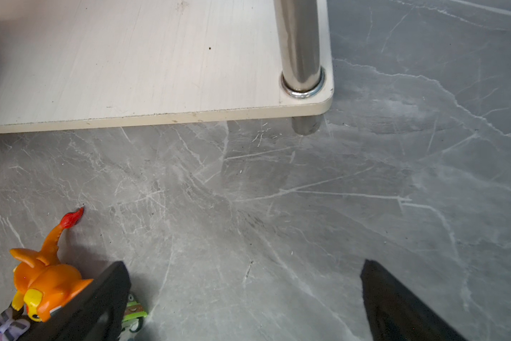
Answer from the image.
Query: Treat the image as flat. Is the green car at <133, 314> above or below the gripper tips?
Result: Below
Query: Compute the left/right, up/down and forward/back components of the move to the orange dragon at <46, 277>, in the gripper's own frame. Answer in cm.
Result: left: 16.3, down: 9.5, forward: 6.4
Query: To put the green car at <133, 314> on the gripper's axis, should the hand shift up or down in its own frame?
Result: down
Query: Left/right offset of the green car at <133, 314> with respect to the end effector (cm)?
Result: left: 8.8
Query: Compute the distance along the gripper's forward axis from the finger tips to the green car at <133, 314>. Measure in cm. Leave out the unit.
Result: 4.7
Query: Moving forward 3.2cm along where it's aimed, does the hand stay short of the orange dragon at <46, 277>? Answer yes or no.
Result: Yes
